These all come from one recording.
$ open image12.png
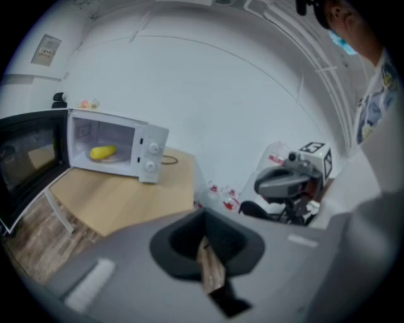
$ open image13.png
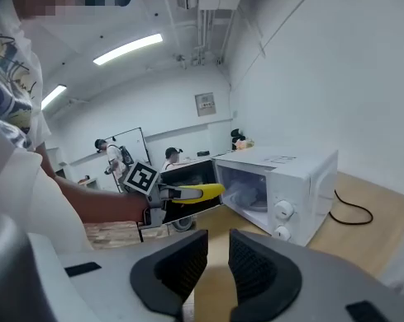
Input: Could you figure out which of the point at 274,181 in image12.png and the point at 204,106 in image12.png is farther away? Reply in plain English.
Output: The point at 204,106 in image12.png, by depth.
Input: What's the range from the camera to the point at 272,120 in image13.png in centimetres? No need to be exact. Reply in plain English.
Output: About 139 cm from the camera.
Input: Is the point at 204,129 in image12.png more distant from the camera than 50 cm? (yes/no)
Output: yes
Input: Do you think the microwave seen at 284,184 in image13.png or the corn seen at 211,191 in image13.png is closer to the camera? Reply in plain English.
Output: Should be the microwave.
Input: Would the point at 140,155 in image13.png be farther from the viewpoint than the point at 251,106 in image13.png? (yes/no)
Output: yes
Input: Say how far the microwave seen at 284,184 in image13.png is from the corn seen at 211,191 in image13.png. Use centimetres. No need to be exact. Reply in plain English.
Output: It comes to 20 cm.
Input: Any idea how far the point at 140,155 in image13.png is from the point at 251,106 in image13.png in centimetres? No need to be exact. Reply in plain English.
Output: About 262 cm, straight-line.
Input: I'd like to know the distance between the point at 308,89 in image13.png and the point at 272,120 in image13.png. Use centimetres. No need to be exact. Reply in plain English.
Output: About 68 cm apart.
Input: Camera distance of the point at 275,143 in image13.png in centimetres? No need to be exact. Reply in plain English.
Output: I'd say 143 cm.
